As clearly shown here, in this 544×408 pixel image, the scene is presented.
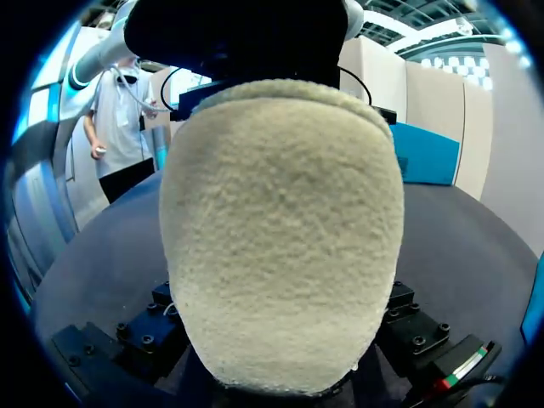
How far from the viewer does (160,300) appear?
6.1cm

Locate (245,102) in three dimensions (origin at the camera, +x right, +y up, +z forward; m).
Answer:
(-0.010, 0.028, 0.040)

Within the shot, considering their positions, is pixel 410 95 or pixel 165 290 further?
pixel 410 95

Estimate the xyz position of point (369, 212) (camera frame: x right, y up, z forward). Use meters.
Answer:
(0.021, -0.001, 0.041)

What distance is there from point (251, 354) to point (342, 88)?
6.200 feet

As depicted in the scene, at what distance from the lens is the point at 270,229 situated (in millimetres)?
41

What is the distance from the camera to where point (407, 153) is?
32.5 cm

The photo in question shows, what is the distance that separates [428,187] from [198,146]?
497 millimetres

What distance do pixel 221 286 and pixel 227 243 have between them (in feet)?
0.040

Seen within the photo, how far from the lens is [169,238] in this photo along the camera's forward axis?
0.048 metres

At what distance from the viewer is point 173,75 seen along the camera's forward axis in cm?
128.6

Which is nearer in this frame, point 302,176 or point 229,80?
point 302,176

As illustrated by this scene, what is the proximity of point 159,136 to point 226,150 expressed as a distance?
253.2 cm

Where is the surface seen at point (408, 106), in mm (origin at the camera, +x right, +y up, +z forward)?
(1476, 1217, 1481)

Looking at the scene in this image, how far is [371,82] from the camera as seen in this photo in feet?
4.072

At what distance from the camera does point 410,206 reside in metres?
0.256

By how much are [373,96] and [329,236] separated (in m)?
1.894

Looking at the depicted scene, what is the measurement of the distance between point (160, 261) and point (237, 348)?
0.517 ft

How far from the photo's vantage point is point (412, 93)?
4.433 feet

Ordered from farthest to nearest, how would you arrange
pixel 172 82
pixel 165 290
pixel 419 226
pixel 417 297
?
pixel 172 82, pixel 419 226, pixel 417 297, pixel 165 290

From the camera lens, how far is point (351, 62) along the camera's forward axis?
118.6 centimetres

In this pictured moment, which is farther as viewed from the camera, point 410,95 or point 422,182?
point 410,95

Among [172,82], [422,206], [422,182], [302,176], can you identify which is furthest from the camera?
[172,82]
